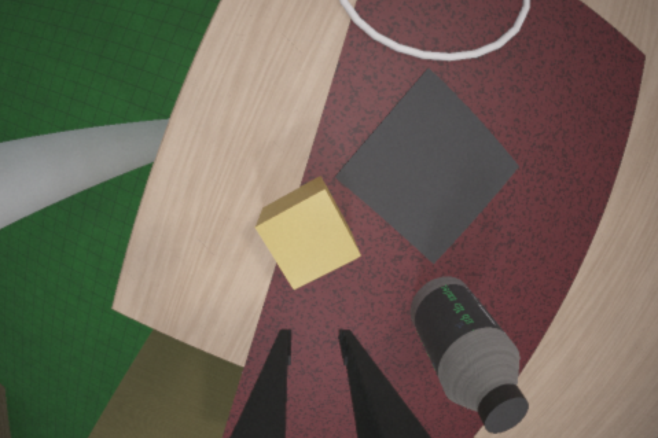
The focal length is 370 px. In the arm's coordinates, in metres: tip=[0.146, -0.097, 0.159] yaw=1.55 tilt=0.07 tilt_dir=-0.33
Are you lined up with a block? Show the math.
Block: pixel (307, 234)
Going straight down, the gripper lands at: (309, 243)
Error right in the image ≈ -0.001 m
Error up in the image ≈ 0.006 m
Image right, in the arm's axes = (cos(yaw), sin(yaw)) = (cos(1.55), sin(1.55)) = (0.021, 1.000)
Image up, in the arm's axes = (-sin(yaw), cos(yaw)) = (-1.000, 0.021)
Move = error right × image right + error up × image up = -0.001 × (0.021, 1.000) + 0.006 × (-1.000, 0.021) = (-0.006, -0.001) m
Target = tip + move = (0.146, -0.097) + (-0.006, -0.001) = (0.140, -0.098) m
Distance to move = √((-0.006)² + (-0.001)²) = 0.006 m
Lined up (within 0.02 m)? 0.006 < 0.02, so yes
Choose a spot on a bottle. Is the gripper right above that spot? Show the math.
Bottle: pixel (470, 353)
Going straight down, the gripper lands at: (309, 243)
Error right in the image ≈ 0.102 m
Error up in the image ≈ -0.053 m
Image right, in the arm's axes = (cos(yaw), sin(yaw)) = (cos(1.55), sin(1.55)) = (0.021, 1.000)
Image up, in the arm's axes = (-sin(yaw), cos(yaw)) = (-1.000, 0.021)
Move = error right × image right + error up × image up = 0.102 × (0.021, 1.000) + (-0.053) × (-1.000, 0.021) = (0.055, 0.101) m
Target = tip + move = (0.146, -0.097) + (0.055, 0.101) = (0.201, 0.004) m
Distance to move = √(0.055² + 0.101²) = 0.115 m
Lined up (within 0.02 m)? 0.115 ≥ 0.02, so no
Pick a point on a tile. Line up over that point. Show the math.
Tile: pixel (429, 166)
Going straight down, the gripper lands at: (309, 243)
Error right in the image ≈ 0.090 m
Error up in the image ≈ 0.046 m
Image right, in the arm's axes = (cos(yaw), sin(yaw)) = (cos(1.55), sin(1.55)) = (0.021, 1.000)
Image up, in the arm's axes = (-sin(yaw), cos(yaw)) = (-1.000, 0.021)
Move = error right × image right + error up × image up = 0.090 × (0.021, 1.000) + 0.046 × (-1.000, 0.021) = (-0.044, 0.091) m
Target = tip + move = (0.146, -0.097) + (-0.044, 0.091) = (0.102, -0.006) m
Distance to move = √((-0.044)² + 0.091²) = 0.101 m
Lined up before the move (within 0.02 m)? 0.101 ≥ 0.02, so no
